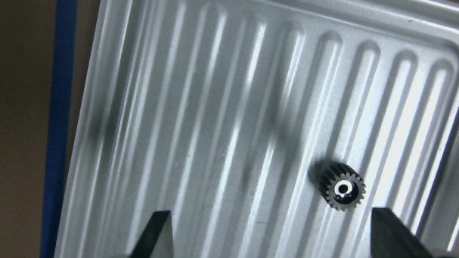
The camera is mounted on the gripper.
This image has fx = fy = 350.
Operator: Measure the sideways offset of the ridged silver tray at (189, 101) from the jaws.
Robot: Should be 3.9 centimetres left.
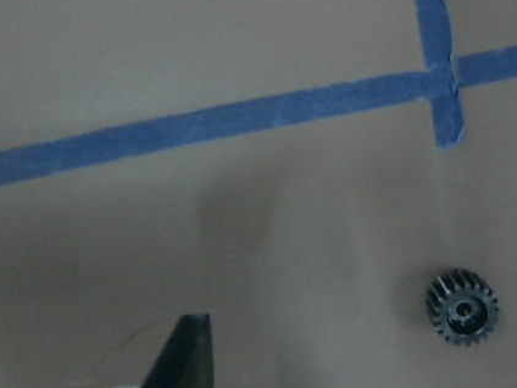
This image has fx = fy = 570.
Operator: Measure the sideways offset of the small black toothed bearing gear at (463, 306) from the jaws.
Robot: Should be 2.9 centimetres right.
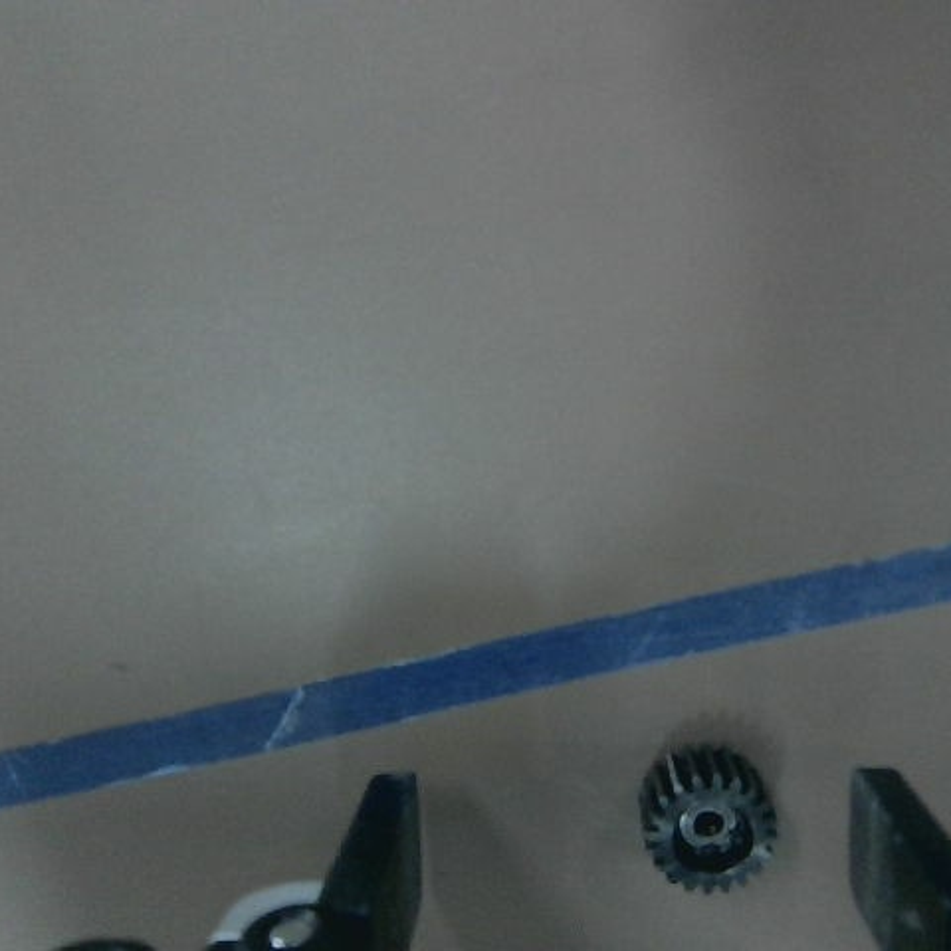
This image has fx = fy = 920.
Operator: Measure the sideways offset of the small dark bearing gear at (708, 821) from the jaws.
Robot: Should be 1.3 centimetres right.
